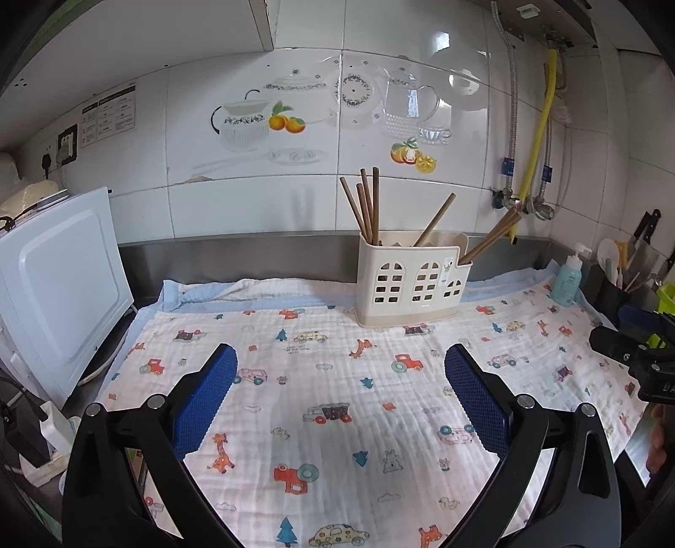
Compute the depth of the spot at (334,209) in camera coordinates. Report lengths in cm.
48.0 cm

Distance, the spot at (399,359) to the spot at (407,197) in cm?
31.1 cm

Can you tell how far the spot at (416,264) is from the camera in cm?
36.8 cm

Is the distance from the camera to the spot at (407,197) greater than the distance to the spot at (392,447)? Yes or no?
Yes

What distance separates the spot at (399,359) from the camera in cm?
34.9 cm

How far back from the lens is the spot at (302,172) in cm?
43.9 cm

